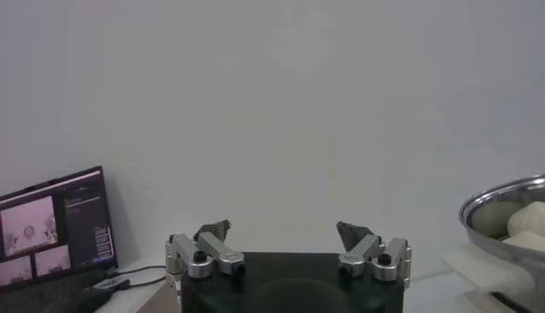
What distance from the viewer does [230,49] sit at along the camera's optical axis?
652 mm

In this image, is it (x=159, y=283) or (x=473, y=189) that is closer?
(x=159, y=283)

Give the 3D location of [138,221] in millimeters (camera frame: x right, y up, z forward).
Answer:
(-333, -157, 685)

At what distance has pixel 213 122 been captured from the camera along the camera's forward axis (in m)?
0.66

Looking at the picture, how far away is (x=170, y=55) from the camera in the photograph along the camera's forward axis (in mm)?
666

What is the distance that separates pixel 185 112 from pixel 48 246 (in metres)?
0.46

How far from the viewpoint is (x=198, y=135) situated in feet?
2.18

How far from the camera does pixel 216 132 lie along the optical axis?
660 mm

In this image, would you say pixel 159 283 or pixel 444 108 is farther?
pixel 444 108

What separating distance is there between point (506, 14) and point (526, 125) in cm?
23.8

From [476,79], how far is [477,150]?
6.02 inches

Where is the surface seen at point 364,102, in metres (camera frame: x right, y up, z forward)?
(0.204, 0.124, 0.626)

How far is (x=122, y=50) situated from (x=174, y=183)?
13.68 inches

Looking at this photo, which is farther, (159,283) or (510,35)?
(510,35)

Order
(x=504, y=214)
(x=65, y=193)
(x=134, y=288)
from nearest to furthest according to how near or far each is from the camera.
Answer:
1. (x=504, y=214)
2. (x=134, y=288)
3. (x=65, y=193)

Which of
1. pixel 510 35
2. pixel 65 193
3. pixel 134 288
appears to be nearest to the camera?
pixel 134 288

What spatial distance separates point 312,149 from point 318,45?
23.5cm

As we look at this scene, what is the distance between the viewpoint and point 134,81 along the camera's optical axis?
0.68 m

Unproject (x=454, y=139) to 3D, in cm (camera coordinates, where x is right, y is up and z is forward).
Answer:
(39.6, 3.9, 61.0)

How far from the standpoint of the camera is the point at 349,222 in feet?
2.09

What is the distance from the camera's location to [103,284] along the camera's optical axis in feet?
1.71

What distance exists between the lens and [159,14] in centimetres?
66.6

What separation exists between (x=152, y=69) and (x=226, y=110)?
0.684 feet
